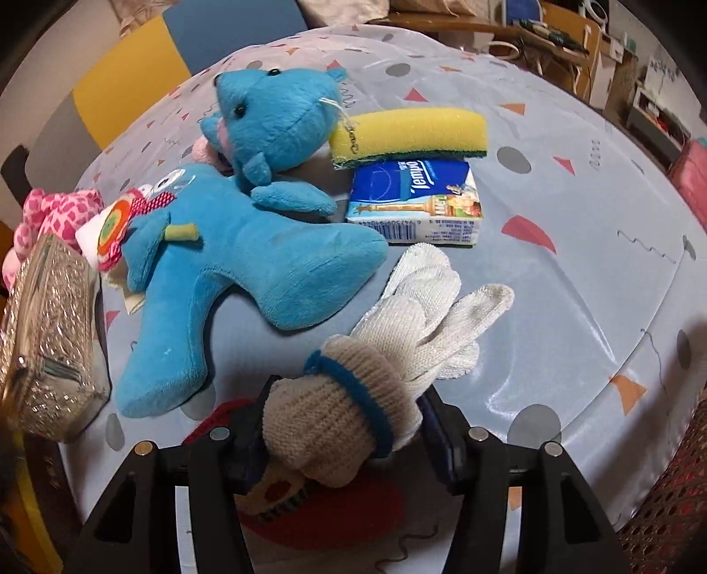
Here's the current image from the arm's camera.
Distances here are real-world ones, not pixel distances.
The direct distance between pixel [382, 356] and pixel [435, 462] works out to 40 millimetres.
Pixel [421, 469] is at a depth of 99 millimetres.
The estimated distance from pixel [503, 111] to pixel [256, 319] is 298 millimetres.
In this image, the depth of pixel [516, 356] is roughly 110 millimetres.
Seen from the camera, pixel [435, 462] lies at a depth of 74 millimetres.
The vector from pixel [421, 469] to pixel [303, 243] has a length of 109 millimetres.
